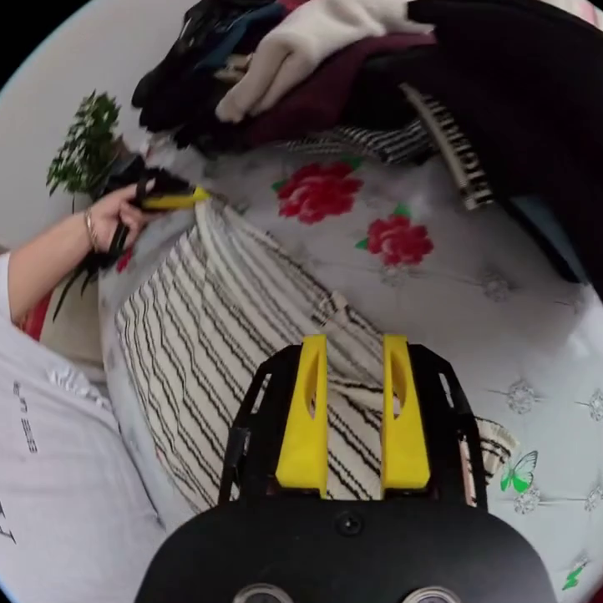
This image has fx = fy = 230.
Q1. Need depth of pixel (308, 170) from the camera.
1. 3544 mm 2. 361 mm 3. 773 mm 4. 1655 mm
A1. 2. 361 mm

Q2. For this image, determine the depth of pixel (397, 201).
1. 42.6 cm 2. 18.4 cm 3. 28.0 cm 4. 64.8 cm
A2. 3. 28.0 cm

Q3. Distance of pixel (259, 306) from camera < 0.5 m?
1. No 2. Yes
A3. 2. Yes

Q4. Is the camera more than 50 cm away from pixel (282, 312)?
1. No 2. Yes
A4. 1. No

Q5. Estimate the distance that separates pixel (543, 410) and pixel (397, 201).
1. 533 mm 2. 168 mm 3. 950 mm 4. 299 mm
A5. 4. 299 mm

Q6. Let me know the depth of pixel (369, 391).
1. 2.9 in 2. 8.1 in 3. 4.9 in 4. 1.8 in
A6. 2. 8.1 in

